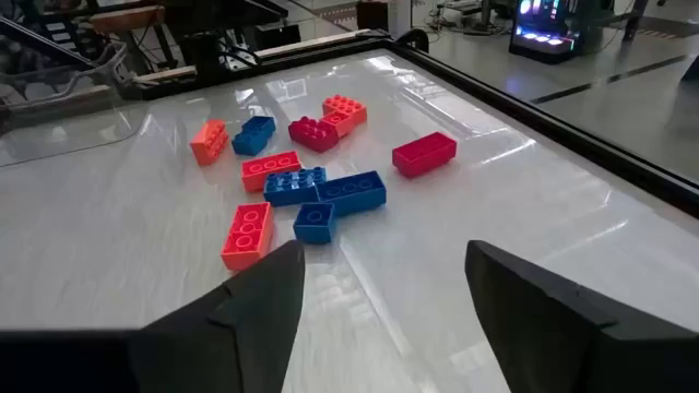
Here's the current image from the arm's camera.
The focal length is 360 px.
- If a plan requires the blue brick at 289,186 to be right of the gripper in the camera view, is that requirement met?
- no
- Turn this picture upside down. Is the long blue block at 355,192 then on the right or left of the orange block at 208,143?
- left
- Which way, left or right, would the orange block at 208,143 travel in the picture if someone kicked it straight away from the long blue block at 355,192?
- left
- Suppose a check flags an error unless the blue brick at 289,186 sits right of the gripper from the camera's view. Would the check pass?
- no
